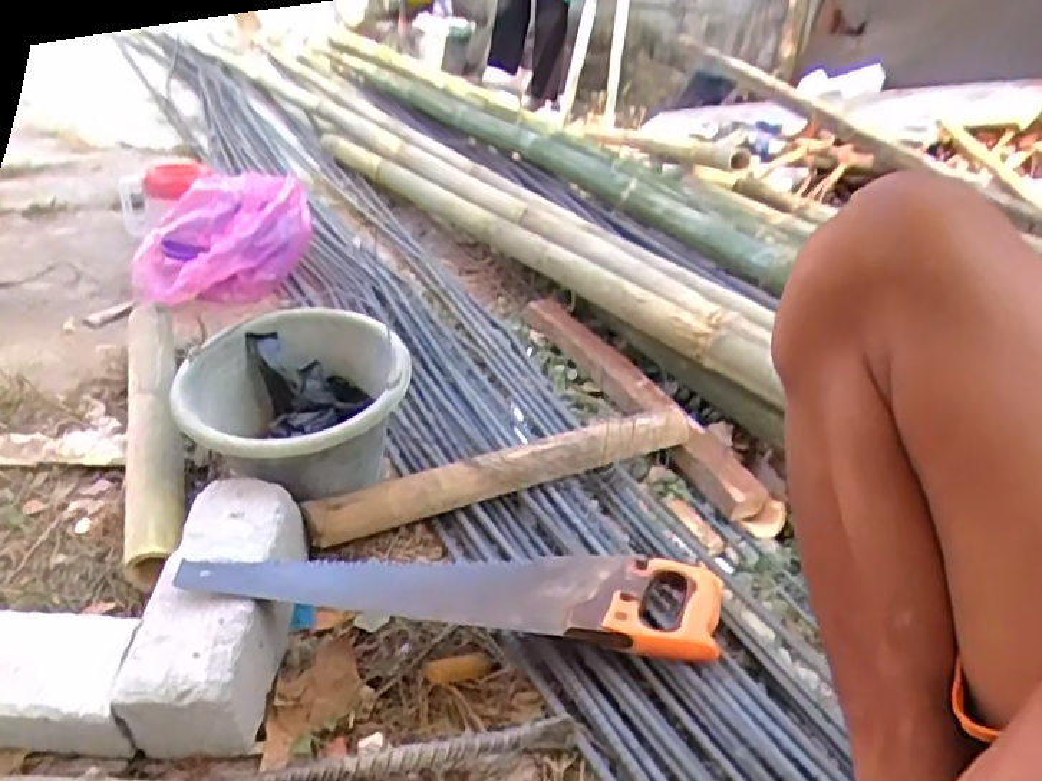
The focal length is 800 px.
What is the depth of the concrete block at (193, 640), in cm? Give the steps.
Opposite edges: (261, 480), (169, 758)
Real span ≈ 28.0 cm
Span in the image = √((261 - 169)² + (758 - 480)²) = 293 px
Distance from the camera = focal length · real span / span in the image = 800 · 28.0 / 293 = 76.5 cm
